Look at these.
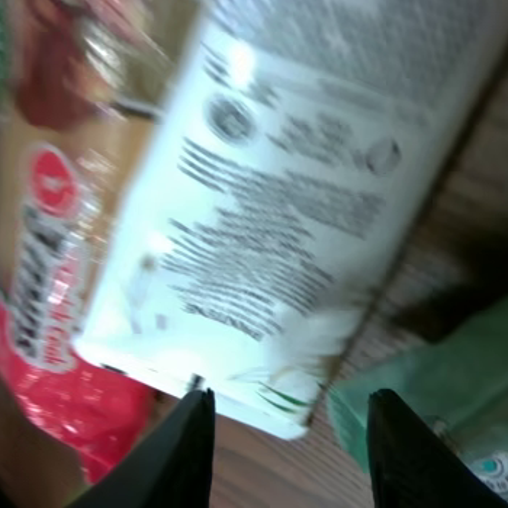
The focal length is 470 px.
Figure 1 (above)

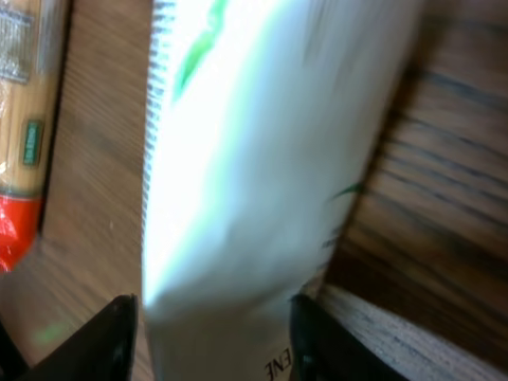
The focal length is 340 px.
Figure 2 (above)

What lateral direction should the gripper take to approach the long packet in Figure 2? left
